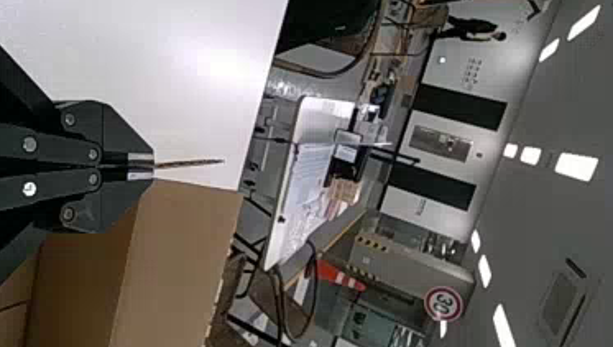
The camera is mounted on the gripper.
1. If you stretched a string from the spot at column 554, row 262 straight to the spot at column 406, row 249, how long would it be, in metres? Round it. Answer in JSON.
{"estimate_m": 4.17}
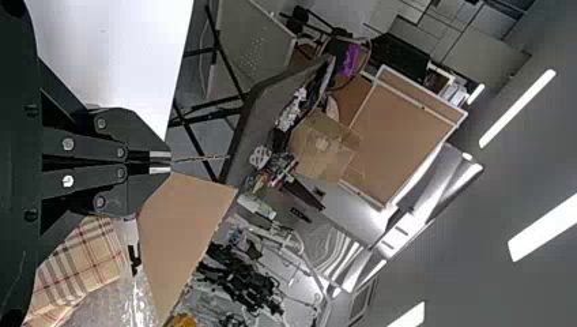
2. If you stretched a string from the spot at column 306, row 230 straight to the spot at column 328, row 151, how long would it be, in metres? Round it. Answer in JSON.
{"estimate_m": 3.36}
